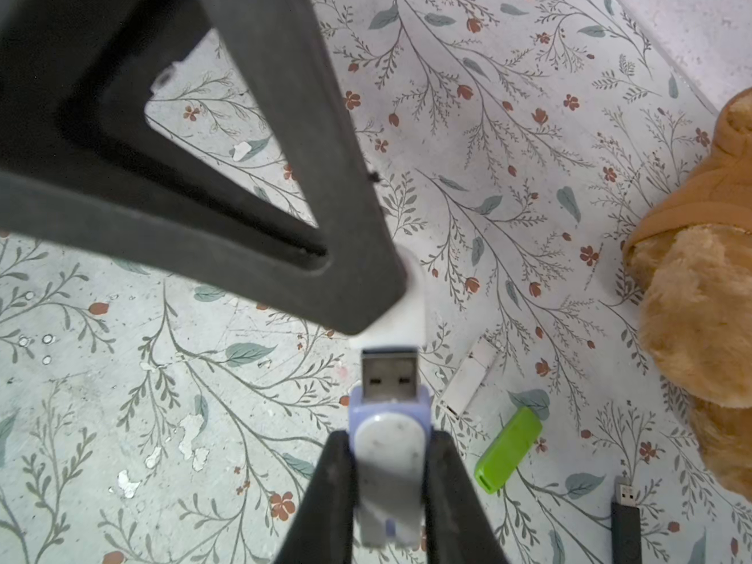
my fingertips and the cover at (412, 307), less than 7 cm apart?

Yes.

